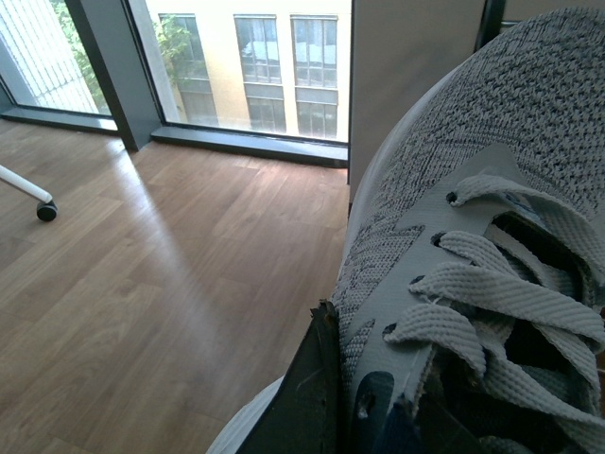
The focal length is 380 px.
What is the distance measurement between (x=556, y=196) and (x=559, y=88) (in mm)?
33

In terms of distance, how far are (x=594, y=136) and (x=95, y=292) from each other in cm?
102.3

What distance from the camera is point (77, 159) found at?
1.546 meters

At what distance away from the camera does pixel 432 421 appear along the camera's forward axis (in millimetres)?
60

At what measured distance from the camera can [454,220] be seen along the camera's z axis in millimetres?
94

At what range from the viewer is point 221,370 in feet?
2.376

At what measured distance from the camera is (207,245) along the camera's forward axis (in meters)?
1.031

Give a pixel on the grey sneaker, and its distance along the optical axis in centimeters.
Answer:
(492, 189), 9.4 centimeters

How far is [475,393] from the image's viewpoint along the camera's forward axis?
0.255ft

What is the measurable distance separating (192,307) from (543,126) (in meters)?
0.837

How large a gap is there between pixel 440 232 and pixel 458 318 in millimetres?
25

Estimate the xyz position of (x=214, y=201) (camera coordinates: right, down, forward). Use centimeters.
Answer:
(-27.9, -9.7, 120.5)

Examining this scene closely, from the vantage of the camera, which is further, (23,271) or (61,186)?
(61,186)

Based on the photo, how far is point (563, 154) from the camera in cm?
10.5

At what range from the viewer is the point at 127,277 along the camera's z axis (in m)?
0.956

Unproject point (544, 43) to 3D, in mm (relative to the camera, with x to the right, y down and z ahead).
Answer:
(75, -58, 115)

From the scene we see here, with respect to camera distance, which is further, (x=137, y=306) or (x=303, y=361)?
(x=137, y=306)

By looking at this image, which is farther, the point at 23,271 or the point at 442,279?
the point at 23,271
